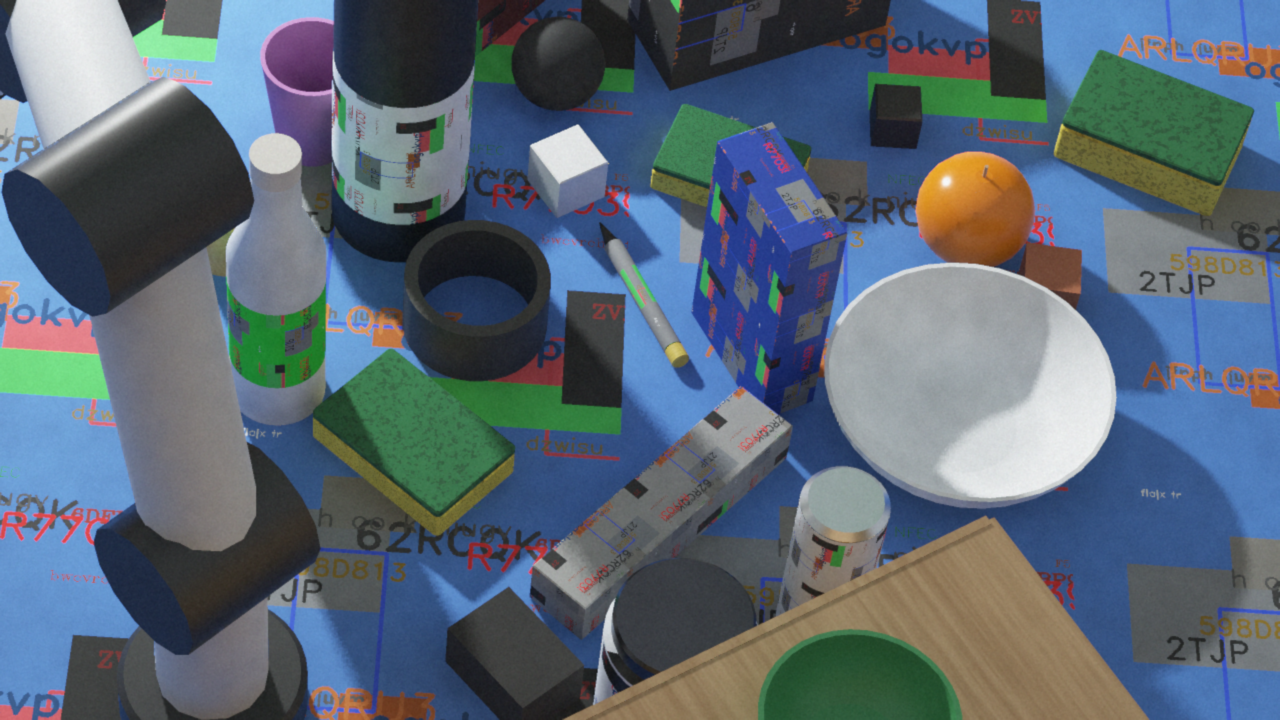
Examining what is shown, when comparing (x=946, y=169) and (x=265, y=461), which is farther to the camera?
(x=946, y=169)

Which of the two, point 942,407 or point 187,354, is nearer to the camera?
point 187,354

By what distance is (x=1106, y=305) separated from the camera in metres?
2.250

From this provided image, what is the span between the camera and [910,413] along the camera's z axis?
2181 mm

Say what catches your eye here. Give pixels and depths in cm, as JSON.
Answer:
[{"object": "bowl", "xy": [969, 384], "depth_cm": 219.8}, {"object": "sponge", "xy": [1153, 132], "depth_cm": 229.0}]

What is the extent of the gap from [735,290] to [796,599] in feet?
0.702

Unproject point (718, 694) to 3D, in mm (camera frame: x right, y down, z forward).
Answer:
(39, 165, 1687)

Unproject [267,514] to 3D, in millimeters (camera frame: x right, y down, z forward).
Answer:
(-203, 84, 1859)

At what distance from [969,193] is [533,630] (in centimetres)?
42.6

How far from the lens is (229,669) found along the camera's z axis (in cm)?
193.4

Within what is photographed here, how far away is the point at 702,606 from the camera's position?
195.0 cm

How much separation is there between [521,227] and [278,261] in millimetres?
270

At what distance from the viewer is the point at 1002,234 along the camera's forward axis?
7.253 feet

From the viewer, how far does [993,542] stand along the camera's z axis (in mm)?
1753

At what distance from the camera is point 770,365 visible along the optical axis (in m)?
2.123

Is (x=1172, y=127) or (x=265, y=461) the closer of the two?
(x=265, y=461)

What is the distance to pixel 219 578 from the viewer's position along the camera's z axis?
6.048 ft

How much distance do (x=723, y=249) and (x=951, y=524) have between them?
0.224 meters
